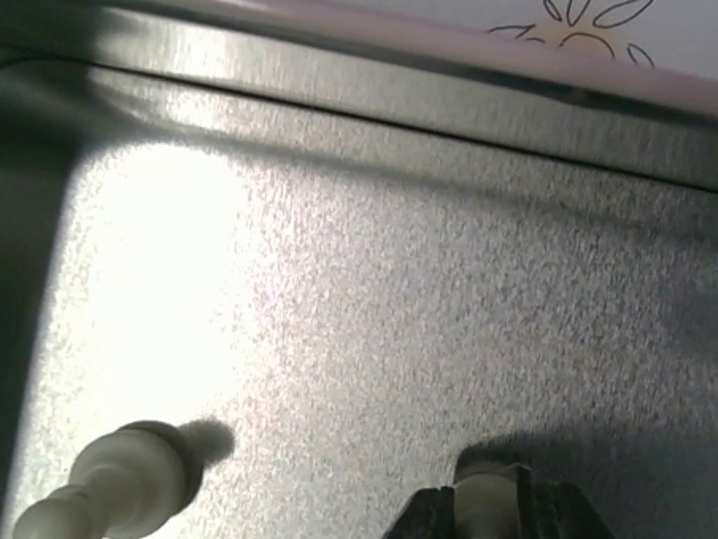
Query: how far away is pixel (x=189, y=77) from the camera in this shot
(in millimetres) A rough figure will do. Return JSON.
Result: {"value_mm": 102}
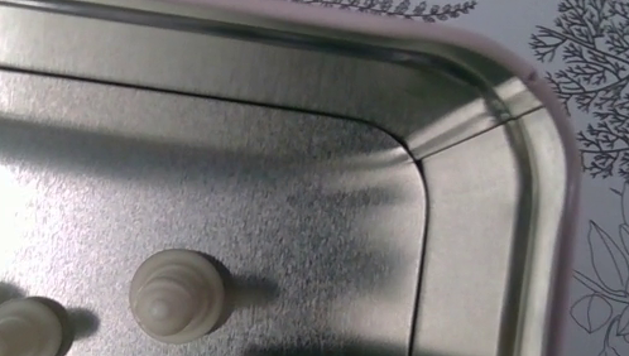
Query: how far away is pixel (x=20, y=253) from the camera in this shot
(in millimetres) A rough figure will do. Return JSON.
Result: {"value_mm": 111}
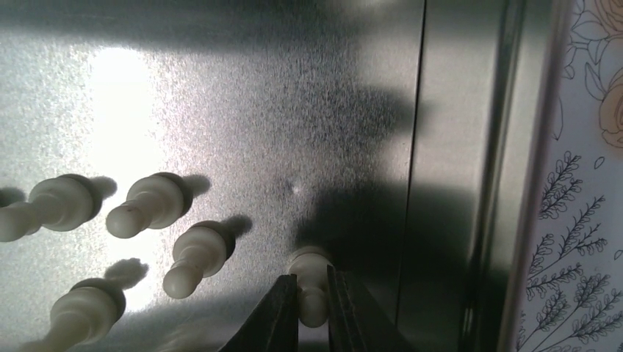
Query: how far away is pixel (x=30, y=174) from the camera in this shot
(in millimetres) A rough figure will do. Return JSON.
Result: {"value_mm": 93}
